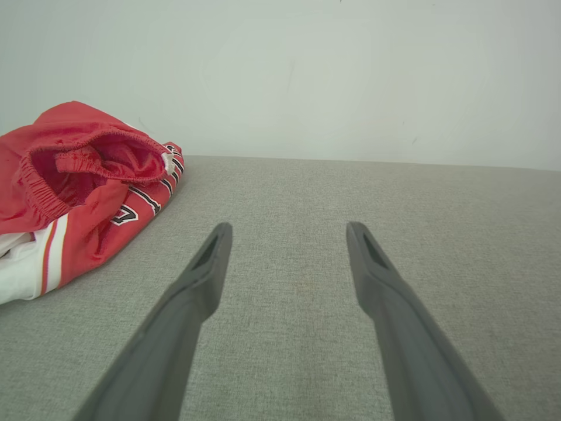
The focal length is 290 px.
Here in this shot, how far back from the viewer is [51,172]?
0.876 ft

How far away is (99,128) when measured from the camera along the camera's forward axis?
30.0cm

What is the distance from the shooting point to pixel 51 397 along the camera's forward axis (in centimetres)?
17.1

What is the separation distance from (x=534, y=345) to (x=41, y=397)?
0.342 meters

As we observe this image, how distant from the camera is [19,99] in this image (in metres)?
0.610

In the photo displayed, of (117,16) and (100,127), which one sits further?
(117,16)

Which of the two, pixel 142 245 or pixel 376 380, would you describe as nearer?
pixel 376 380

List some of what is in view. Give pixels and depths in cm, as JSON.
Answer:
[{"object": "gathered waistband", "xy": [87, 158], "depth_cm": 28.4}]

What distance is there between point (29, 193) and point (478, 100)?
733 millimetres

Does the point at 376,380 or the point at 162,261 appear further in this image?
the point at 162,261

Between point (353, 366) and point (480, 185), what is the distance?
33.8 centimetres

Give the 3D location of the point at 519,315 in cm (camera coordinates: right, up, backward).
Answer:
(18.7, -8.2, -20.5)

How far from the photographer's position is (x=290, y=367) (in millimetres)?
182

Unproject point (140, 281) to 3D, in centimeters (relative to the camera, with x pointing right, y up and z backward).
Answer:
(-12.1, -6.2, -24.2)

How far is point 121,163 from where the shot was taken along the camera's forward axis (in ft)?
1.049

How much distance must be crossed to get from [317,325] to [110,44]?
25.59 inches

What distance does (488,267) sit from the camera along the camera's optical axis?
0.799 feet

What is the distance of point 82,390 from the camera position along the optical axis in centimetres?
17.4
